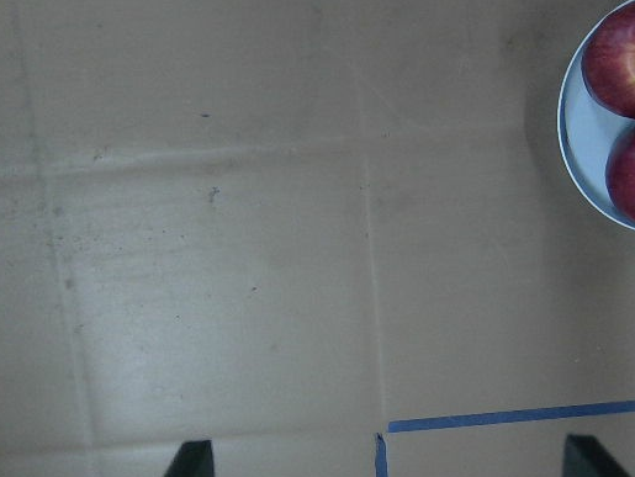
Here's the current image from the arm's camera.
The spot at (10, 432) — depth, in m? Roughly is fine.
about 0.48 meters
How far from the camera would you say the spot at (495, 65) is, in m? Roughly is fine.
about 0.43 meters
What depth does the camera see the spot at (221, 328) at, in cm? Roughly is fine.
about 46 centimeters
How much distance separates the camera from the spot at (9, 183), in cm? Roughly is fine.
about 46 centimeters
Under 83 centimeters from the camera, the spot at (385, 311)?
yes
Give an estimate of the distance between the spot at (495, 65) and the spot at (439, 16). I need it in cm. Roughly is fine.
about 6 centimeters
